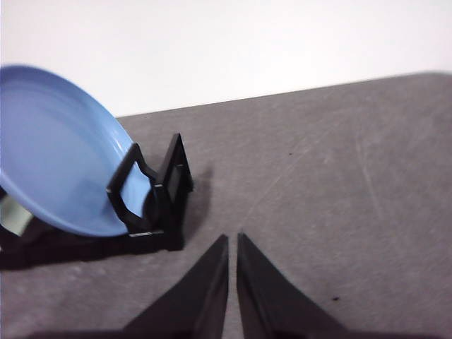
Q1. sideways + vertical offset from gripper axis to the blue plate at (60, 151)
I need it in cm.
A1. Left: 18.0 centimetres and down: 3.3 centimetres.

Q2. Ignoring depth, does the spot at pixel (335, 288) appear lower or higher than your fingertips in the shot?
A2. Lower.

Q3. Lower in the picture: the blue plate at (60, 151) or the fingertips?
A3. The fingertips.

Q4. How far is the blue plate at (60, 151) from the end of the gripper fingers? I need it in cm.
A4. 28.3 centimetres.

